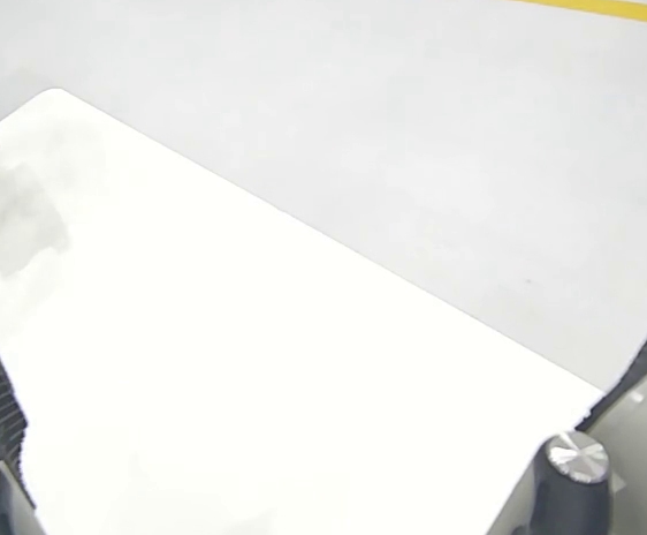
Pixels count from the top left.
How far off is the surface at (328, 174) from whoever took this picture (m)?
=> roughly 1.389 m
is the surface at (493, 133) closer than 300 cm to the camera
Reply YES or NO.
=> YES
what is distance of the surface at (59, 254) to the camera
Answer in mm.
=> roughly 513 mm
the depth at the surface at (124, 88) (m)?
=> roughly 1.786 m
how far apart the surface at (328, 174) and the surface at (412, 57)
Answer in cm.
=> roughly 52.1 cm
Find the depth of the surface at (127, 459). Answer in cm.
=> roughly 37.0 cm
